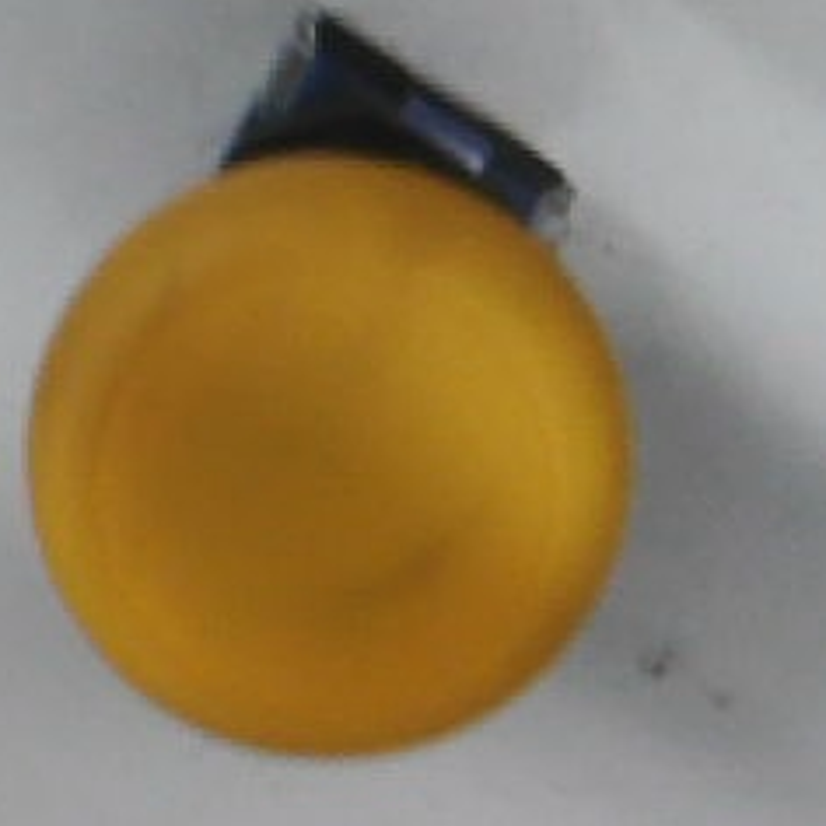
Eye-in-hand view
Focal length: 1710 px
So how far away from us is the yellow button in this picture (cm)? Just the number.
10.4
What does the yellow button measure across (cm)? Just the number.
3.7
